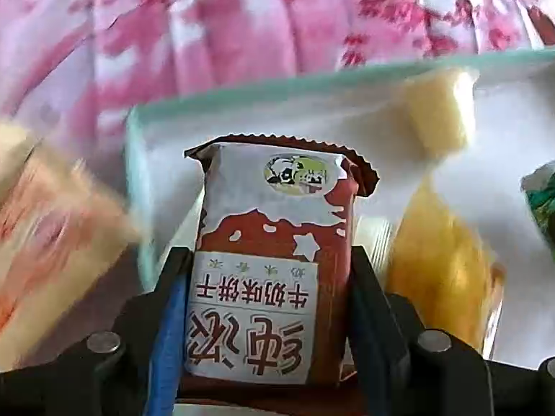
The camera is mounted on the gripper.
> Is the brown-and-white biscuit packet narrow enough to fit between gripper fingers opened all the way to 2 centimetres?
No
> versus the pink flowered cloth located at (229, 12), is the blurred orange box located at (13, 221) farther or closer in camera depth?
Closer
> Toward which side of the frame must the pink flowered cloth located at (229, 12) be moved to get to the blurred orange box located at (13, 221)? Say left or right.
Left
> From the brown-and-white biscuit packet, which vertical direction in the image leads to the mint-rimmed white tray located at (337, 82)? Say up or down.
Up
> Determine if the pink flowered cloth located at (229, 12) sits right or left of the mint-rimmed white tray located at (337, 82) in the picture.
Left
